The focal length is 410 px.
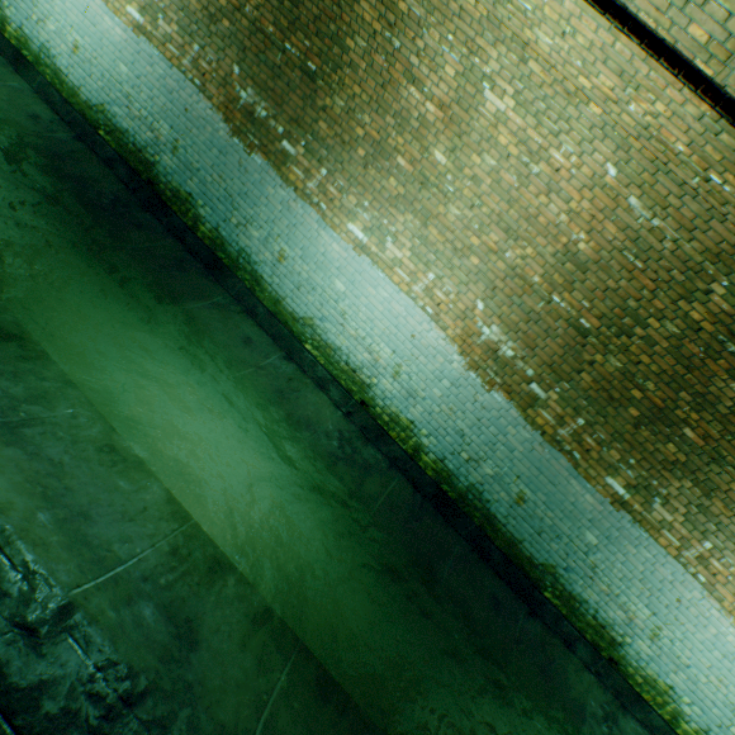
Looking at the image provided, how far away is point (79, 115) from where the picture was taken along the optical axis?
6779 millimetres

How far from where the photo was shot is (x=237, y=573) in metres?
3.23

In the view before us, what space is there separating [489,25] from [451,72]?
71 cm

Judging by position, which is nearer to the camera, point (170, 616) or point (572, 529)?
point (170, 616)

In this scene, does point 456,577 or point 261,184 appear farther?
point 261,184

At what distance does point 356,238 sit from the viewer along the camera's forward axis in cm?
588

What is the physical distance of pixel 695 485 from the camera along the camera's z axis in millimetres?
5003

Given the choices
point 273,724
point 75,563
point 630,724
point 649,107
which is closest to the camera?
point 75,563

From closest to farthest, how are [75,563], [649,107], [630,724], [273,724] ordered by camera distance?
1. [75,563]
2. [273,724]
3. [649,107]
4. [630,724]

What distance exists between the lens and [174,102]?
641 cm

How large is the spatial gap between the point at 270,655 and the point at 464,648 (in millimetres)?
2728

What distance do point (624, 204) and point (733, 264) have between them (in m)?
1.10

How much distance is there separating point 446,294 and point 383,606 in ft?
12.8

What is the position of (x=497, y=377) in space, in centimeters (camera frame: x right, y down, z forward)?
(181, 13, 557)

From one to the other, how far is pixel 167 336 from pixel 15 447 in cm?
271

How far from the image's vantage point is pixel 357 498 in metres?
5.24

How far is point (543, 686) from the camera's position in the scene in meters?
5.01

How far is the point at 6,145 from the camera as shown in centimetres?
563

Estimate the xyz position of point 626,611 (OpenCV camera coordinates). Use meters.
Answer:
(3.57, 3.34, 5.49)

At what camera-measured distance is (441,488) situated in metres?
5.97

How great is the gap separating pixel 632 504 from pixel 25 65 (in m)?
11.7

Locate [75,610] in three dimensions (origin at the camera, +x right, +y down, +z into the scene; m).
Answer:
(-1.40, 1.17, 2.02)
